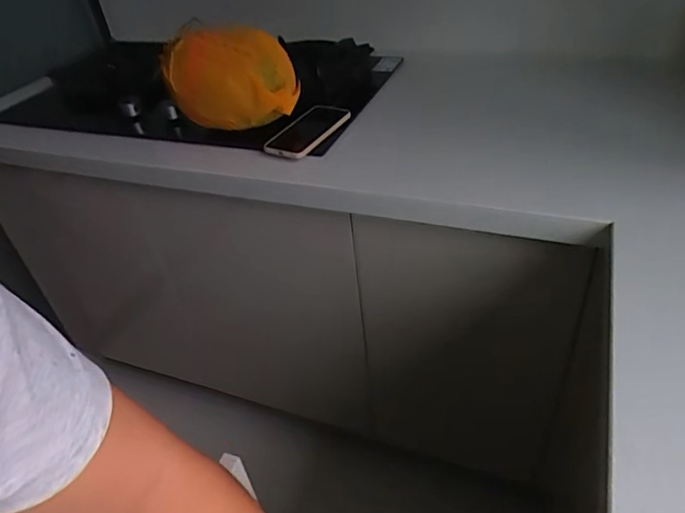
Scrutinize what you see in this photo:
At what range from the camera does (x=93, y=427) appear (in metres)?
0.255

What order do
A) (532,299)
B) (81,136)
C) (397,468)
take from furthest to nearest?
(397,468), (81,136), (532,299)

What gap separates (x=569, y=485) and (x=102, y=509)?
95.0 cm

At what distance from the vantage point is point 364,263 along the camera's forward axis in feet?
2.833

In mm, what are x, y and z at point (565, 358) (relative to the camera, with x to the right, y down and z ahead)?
(361, 165, 844)

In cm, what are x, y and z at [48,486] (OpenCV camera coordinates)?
(-13.5, 10.6, 24.1)

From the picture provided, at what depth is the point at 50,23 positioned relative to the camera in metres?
1.076

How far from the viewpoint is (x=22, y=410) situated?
8.71 inches

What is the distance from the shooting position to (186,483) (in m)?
0.308

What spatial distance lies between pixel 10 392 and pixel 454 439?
97.3 cm

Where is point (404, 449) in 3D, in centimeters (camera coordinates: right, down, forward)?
(13.4, 41.7, 113.0)

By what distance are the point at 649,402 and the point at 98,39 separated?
5.080ft

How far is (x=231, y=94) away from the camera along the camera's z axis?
79.6 cm

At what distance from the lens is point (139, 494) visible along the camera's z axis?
0.953ft

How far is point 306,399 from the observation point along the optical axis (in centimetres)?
116.9

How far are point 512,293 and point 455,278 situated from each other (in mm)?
86

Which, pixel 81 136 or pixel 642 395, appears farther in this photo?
pixel 642 395

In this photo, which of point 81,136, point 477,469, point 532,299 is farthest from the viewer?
point 477,469

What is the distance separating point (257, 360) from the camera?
1.172 m

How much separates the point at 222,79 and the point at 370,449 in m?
0.853

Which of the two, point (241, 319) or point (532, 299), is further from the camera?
point (241, 319)

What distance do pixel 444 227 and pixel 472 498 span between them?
2.263ft

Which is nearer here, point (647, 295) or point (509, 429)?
point (509, 429)
